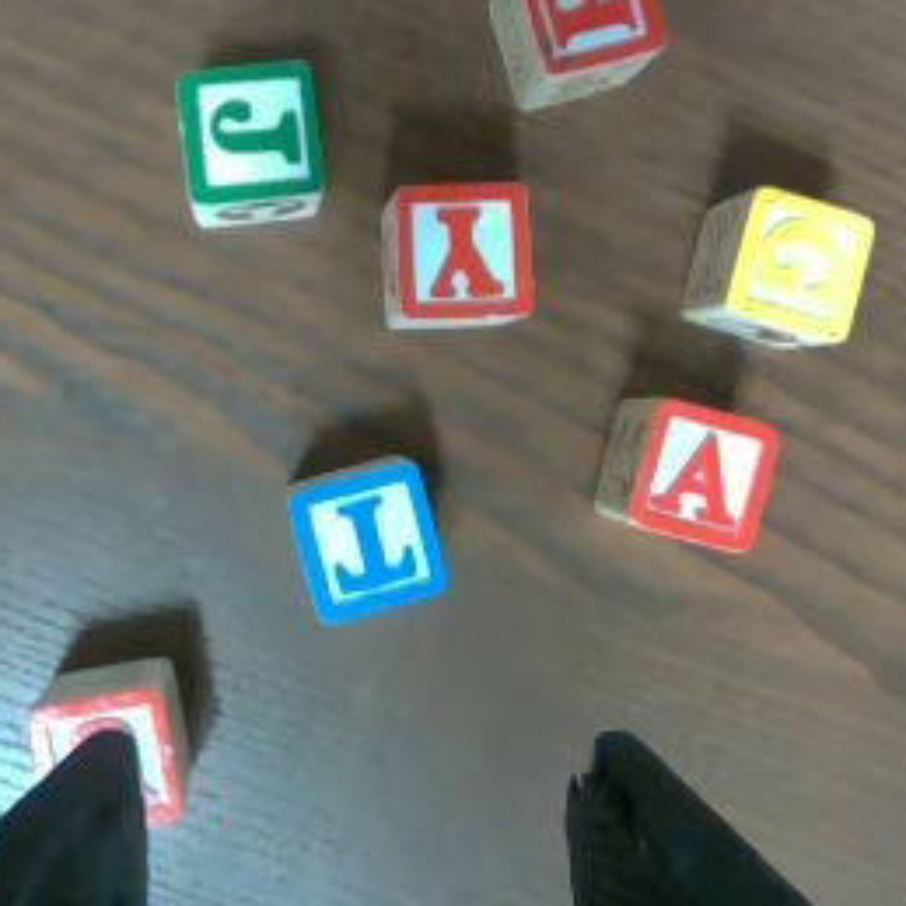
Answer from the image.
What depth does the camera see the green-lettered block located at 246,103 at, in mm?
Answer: 251
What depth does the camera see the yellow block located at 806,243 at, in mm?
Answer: 260
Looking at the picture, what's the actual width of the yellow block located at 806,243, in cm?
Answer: 3.0
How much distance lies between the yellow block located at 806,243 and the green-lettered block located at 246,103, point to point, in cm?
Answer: 13.1
